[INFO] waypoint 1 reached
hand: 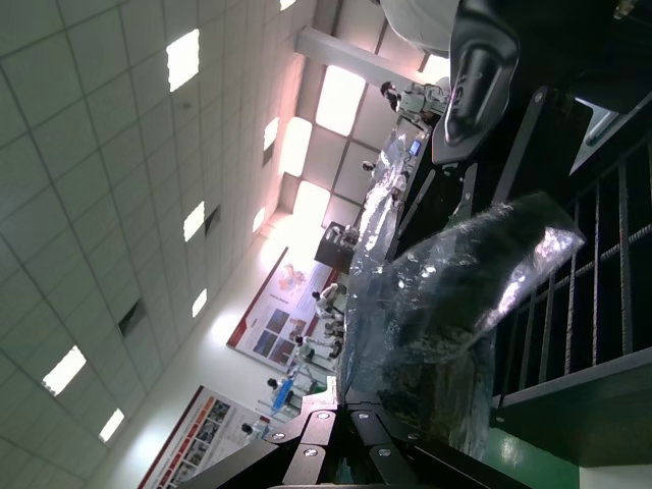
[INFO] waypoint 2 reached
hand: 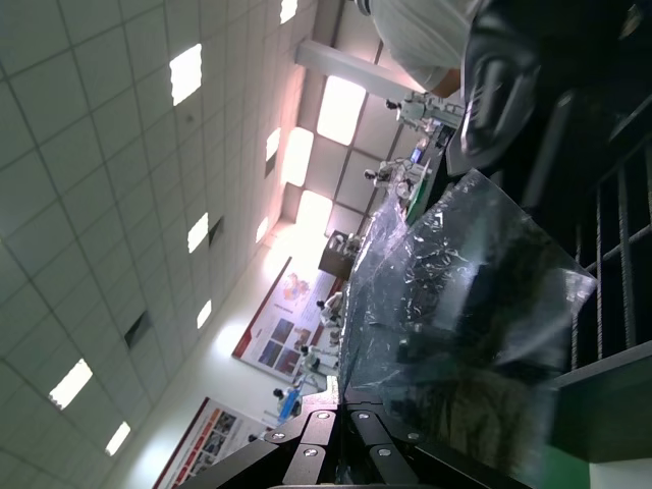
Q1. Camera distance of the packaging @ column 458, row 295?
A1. 0.19 meters.

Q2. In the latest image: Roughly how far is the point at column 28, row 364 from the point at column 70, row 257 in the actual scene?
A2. 1.01 meters.

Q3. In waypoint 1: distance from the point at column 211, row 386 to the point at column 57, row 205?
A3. 5.47 meters.

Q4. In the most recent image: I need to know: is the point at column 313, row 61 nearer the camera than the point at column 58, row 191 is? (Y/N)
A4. N.

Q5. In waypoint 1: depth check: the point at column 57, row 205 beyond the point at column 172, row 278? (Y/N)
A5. N.

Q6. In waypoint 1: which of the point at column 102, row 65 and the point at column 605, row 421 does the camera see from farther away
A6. The point at column 102, row 65.

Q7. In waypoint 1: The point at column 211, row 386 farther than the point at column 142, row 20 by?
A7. 4.39 meters.

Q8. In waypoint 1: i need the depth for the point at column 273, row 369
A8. 8.40 meters.

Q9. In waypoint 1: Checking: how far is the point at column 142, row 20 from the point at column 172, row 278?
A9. 4.01 meters.

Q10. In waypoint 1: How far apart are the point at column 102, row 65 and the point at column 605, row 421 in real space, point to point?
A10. 4.12 meters.

